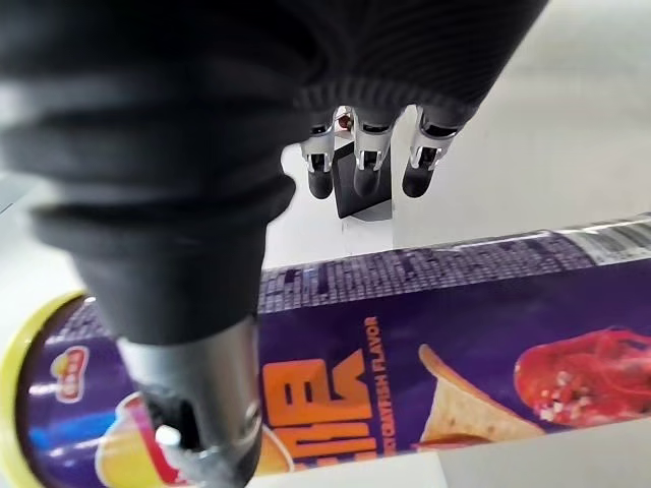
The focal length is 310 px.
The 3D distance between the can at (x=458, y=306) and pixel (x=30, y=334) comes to 12.3 centimetres.
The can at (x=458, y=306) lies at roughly 8.8 centimetres from the camera.
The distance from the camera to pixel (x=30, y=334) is 8.7 centimetres.
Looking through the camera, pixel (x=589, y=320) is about 8.6 centimetres away.
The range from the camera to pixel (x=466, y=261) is 9.8 centimetres.
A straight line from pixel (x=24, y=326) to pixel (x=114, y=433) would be 4.2 centimetres long.
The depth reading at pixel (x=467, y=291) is 9.0 centimetres.
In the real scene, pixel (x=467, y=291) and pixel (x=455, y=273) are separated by 0.7 centimetres, point to point.
